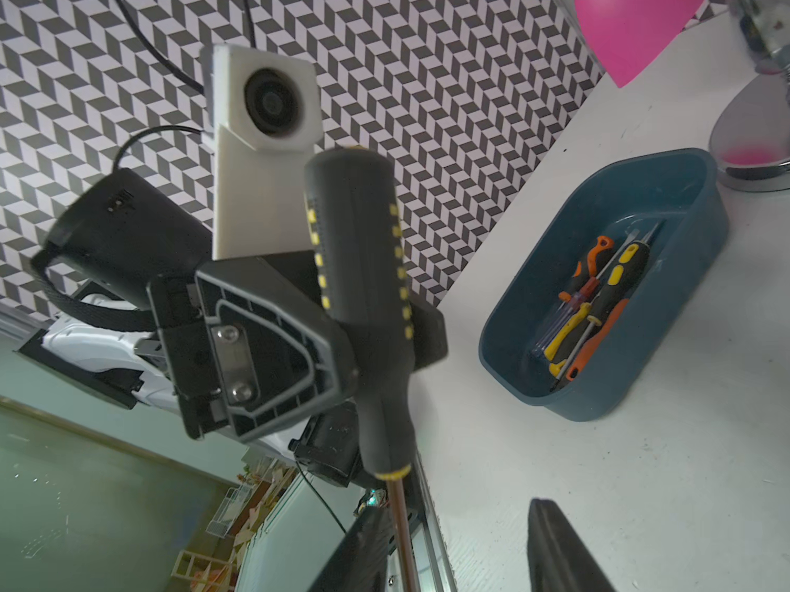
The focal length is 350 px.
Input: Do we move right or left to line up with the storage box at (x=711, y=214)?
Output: Right
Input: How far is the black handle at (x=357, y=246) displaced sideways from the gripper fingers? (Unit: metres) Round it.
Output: 0.02 m left
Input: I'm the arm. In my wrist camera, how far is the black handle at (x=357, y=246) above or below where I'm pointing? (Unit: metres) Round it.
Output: 0.06 m up
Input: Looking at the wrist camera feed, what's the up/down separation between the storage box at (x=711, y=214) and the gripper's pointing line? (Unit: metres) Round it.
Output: 0.03 m up
